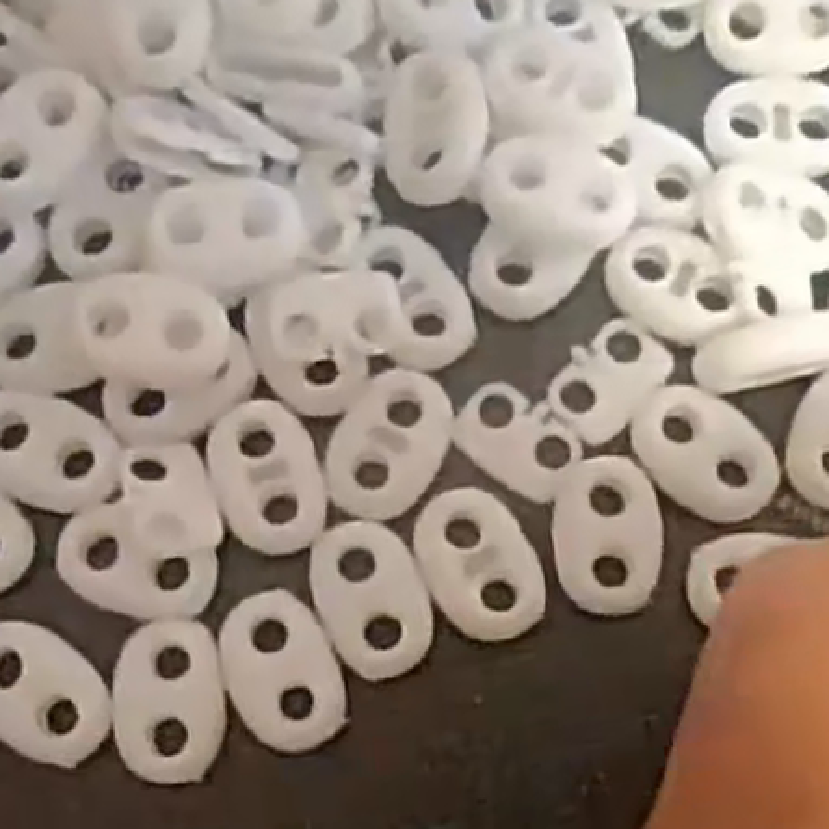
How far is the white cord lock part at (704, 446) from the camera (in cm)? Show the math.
Endpoints: (648, 397), (762, 510)
Physical size ≈ 2.3 cm
Size in the image = √((762 - 648)² + (510 - 397)²) = 161 px
Focal length ≈ 1490 px
Depth = focal length · physical size / size in the image = 1490 · 2.3 / 161 = 21.3 cm
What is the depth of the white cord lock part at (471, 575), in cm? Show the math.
Endpoints: (442, 492), (516, 637)
Physical size ≈ 2.3 cm
Size in the image = √((516 - 442)² + (637 - 492)²) = 163 px
Depth = focal length · physical size / size in the image = 1490 · 2.3 / 163 = 21.0 cm
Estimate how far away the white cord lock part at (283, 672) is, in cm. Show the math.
Endpoints: (245, 597), (317, 748)
Physical size ≈ 2.3 cm
Size in the image = √((317 - 245)² + (748 - 597)²) = 167 px
Depth = focal length · physical size / size in the image = 1490 · 2.3 / 167 = 20.5 cm
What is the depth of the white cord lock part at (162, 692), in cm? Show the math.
Endpoints: (171, 619), (171, 785)
Physical size ≈ 2.3 cm
Size in the image = 785 - 619 = 166 px
Depth = focal length · physical size / size in the image = 1490 · 2.3 / 166 = 20.6 cm
